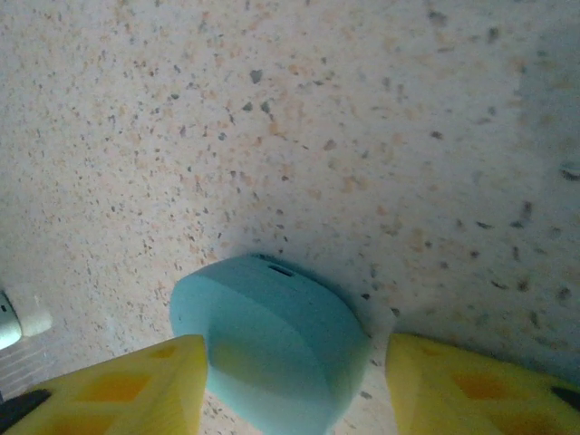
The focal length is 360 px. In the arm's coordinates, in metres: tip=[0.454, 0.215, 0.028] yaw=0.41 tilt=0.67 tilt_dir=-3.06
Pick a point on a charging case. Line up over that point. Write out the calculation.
Charging case: at (272, 336)
Where the gripper would land: (296, 352)
Gap right in the image ≈ 0.000 m
Gap up in the image ≈ 0.010 m
Image right, in the arm's axes = (cos(yaw), sin(yaw)) = (cos(0.41), sin(0.41)) = (0.917, 0.399)
Image up, in the arm's axes = (-sin(yaw), cos(yaw)) = (-0.399, 0.917)
Move = gap right × image right + gap up × image up = 0.000 × (0.917, 0.399) + 0.010 × (-0.399, 0.917) = (-0.004, 0.009) m
Goal = tip + move = (0.454, 0.215) + (-0.004, 0.009) = (0.450, 0.224) m
Distance to move = √((-0.004)² + 0.009²) = 0.010 m
Lined up to begin with (within 0.02 m)? 0.010 < 0.02, so yes
